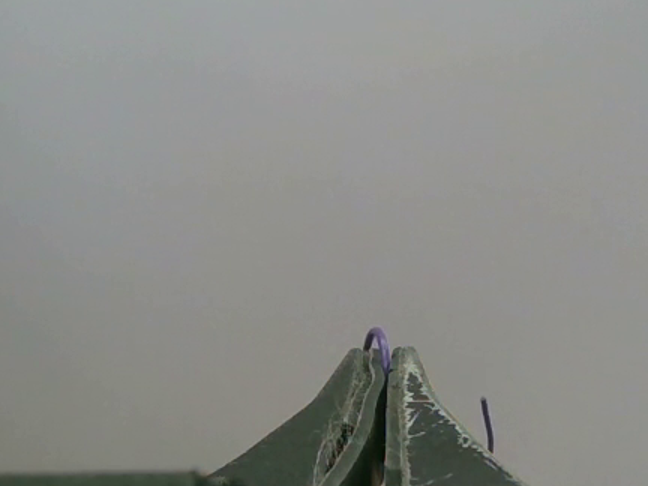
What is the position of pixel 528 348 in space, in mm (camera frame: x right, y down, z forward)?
(240, 124, 727)

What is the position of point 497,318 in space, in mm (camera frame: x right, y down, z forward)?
(197, 86, 709)

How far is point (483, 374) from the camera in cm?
72.8

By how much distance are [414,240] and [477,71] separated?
182 mm

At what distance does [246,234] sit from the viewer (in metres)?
0.64

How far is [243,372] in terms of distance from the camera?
0.69 m

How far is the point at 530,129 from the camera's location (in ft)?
2.13

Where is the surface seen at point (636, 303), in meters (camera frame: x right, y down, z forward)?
(0.377, 0.073, 0.732)

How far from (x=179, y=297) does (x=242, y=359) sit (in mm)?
91

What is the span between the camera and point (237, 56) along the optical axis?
59.6cm

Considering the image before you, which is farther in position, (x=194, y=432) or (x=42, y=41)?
(x=194, y=432)

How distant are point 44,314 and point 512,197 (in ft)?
1.55

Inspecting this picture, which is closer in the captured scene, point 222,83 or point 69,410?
point 222,83

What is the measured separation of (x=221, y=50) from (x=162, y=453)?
0.41 metres

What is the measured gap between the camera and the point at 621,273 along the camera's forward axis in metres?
0.72

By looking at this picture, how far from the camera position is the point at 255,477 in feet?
0.25

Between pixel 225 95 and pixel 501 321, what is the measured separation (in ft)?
1.25

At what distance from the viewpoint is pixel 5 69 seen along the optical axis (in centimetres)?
57.8

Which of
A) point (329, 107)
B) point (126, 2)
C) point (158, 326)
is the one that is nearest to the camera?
point (126, 2)

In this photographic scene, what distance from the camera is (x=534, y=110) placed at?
0.64 meters

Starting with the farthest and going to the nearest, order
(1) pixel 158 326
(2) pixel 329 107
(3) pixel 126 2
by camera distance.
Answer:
(1) pixel 158 326
(2) pixel 329 107
(3) pixel 126 2

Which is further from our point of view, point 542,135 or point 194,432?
point 194,432

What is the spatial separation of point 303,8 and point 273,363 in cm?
35.2
